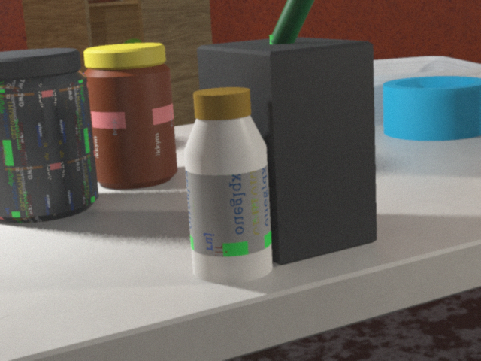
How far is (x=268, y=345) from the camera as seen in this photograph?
42.8cm

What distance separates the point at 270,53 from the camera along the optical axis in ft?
1.430

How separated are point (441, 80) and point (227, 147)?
47.3cm

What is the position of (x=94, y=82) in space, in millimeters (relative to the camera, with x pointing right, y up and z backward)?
(-113, 76, -640)

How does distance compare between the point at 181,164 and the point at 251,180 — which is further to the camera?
the point at 181,164

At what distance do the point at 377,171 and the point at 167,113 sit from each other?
0.175 metres

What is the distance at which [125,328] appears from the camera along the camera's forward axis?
39.2cm

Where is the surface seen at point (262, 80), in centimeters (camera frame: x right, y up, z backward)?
(1.2, 5.3, -44.5)

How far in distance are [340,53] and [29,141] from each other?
0.228 m

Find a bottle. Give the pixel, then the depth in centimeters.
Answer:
[228,189], 43.0 centimeters

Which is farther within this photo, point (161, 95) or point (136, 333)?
point (161, 95)

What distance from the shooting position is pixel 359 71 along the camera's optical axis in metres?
0.464

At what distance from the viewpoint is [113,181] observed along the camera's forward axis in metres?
0.654

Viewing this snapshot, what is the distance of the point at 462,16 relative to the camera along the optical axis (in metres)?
4.043

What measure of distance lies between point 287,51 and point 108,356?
18.2 centimetres

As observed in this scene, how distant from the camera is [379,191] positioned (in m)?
0.608

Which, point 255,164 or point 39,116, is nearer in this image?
point 255,164

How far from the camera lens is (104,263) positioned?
486mm
